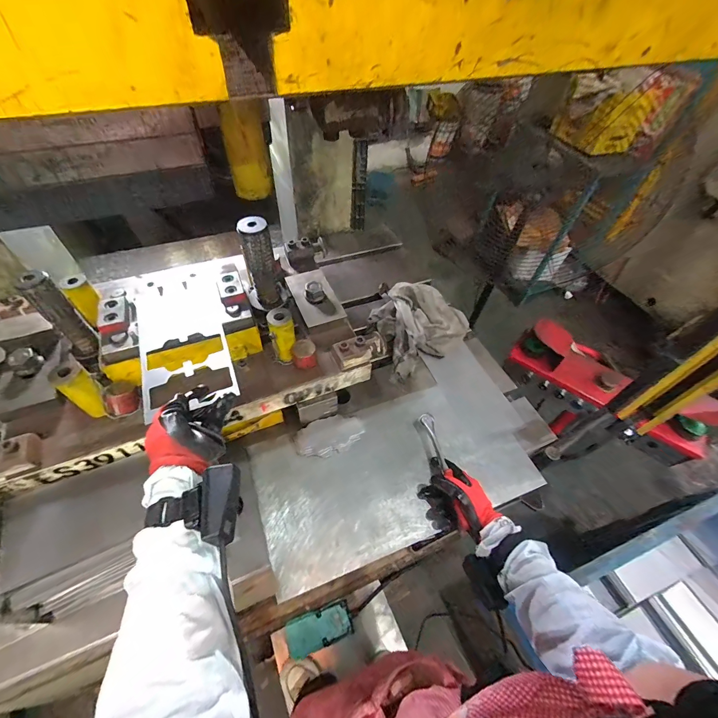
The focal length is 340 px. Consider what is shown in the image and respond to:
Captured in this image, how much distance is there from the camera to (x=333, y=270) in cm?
106.8

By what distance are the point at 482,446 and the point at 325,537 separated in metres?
0.34

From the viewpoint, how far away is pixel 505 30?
181 millimetres

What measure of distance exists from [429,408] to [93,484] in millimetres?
595

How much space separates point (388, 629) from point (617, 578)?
760 millimetres

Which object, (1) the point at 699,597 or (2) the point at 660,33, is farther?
(1) the point at 699,597

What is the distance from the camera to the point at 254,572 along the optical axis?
56.6cm

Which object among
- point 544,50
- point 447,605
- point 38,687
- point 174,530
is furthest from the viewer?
point 447,605

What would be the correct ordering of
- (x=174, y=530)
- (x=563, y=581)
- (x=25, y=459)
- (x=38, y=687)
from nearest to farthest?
1. (x=174, y=530)
2. (x=563, y=581)
3. (x=25, y=459)
4. (x=38, y=687)

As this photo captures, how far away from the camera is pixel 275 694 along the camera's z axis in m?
1.04

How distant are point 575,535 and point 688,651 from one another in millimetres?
487

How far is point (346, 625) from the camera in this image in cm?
109.2

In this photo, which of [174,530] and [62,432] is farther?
[62,432]

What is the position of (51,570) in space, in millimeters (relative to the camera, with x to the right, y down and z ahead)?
(-416, 287, 467)

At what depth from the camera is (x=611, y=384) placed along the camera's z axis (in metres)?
1.07

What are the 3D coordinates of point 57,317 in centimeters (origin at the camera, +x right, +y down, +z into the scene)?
(-43.8, -6.0, 50.1)

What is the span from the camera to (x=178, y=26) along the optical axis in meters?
0.14

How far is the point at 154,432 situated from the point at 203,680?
242 mm

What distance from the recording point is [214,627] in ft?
0.93

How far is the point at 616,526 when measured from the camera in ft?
4.51

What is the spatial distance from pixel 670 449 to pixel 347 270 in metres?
1.11

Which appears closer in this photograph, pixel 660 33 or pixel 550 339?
pixel 660 33

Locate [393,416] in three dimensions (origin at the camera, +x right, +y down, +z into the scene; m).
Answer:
(0.070, 0.115, 0.693)
